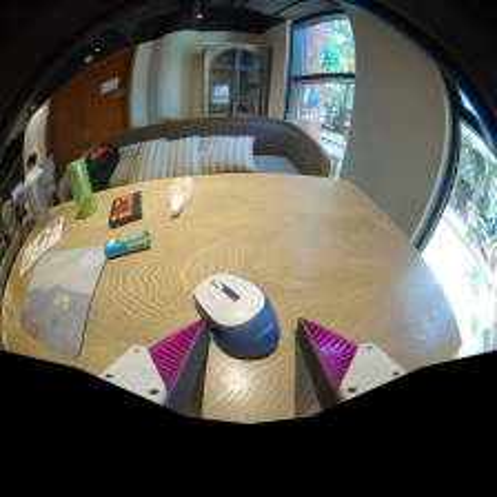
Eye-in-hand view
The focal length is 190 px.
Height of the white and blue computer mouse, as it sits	4 centimeters
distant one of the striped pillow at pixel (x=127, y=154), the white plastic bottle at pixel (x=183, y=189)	the striped pillow
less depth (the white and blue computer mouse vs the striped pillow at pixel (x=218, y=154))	the white and blue computer mouse
